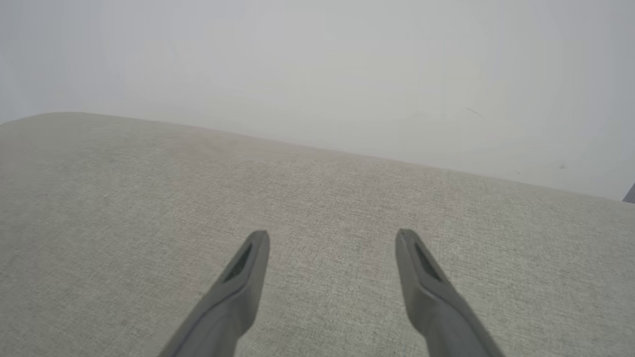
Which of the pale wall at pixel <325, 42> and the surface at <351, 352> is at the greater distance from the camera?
The pale wall at pixel <325, 42>.
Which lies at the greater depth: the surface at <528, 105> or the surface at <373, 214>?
The surface at <528, 105>.
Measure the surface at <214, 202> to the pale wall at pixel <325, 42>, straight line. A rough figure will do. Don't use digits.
Twelve inches.
